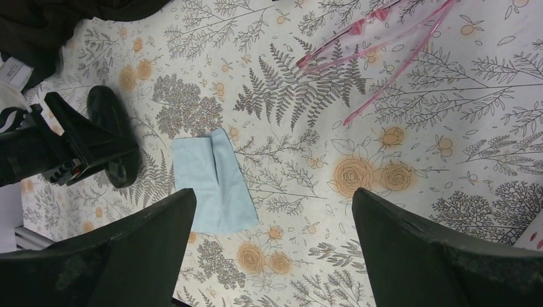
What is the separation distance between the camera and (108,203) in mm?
482

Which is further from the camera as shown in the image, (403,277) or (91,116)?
(91,116)

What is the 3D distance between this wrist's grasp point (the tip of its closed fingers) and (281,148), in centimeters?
17.3

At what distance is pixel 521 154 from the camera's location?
8.78 inches

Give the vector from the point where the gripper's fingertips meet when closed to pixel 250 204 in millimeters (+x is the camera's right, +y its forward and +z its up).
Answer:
(-29, 197, -41)

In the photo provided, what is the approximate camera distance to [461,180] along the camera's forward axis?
0.244m

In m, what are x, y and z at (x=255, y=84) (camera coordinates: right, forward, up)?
(-0.022, 0.326, 0.085)

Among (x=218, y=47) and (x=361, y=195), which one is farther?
(x=218, y=47)

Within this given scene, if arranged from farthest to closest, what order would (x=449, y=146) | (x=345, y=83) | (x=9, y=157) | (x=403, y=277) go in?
(x=9, y=157), (x=345, y=83), (x=449, y=146), (x=403, y=277)

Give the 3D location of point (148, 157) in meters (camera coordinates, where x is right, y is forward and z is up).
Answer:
(-0.193, 0.422, -0.002)

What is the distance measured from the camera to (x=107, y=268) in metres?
0.072

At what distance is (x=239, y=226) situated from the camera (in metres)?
0.358

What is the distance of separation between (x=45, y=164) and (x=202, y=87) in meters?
0.210

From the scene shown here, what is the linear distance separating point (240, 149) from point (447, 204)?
0.228 m

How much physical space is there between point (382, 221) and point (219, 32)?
0.314 meters

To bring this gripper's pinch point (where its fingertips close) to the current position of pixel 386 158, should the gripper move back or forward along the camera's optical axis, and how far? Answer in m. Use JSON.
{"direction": "forward", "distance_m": 0.121}

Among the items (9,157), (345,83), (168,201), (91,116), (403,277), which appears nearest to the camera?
(403,277)

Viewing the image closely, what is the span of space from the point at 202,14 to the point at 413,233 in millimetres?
361

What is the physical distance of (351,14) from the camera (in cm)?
27.0

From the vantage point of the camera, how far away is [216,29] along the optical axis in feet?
1.122

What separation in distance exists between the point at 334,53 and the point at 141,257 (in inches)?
10.15

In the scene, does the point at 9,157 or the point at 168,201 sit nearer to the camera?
the point at 168,201

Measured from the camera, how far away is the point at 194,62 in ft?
1.188

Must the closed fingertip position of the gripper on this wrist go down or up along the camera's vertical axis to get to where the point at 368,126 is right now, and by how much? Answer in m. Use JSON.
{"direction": "up", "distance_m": 0.048}

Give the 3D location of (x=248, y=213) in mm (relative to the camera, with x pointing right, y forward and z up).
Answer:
(-33, 349, -71)

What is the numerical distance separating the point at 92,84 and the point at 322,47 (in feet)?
1.313

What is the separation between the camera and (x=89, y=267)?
0.065 metres
